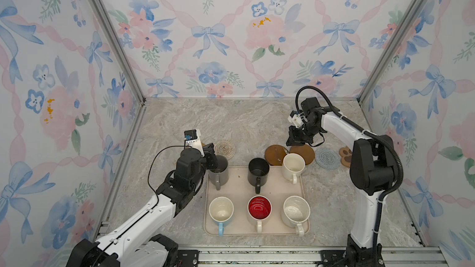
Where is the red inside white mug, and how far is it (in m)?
(259, 207), 0.854 m
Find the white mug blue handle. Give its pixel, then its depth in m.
(221, 209), 0.844 m
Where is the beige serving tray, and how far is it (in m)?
(277, 188), 0.918 m
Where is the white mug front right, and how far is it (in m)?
(296, 209), 0.853 m
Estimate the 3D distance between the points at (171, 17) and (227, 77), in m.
0.375
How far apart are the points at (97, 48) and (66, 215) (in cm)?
60.8
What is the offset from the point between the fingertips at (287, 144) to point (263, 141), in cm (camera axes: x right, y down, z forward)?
-9.4, -0.6, 7.9
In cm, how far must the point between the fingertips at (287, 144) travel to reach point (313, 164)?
14.3
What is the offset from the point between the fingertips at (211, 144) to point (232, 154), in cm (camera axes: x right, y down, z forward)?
7.3, 6.2, 18.1
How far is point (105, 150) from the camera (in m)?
0.941
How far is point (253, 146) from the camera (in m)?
1.048
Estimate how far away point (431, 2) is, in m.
0.827
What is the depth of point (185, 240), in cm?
80.3
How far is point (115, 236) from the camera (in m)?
0.457
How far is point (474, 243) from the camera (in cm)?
66.4
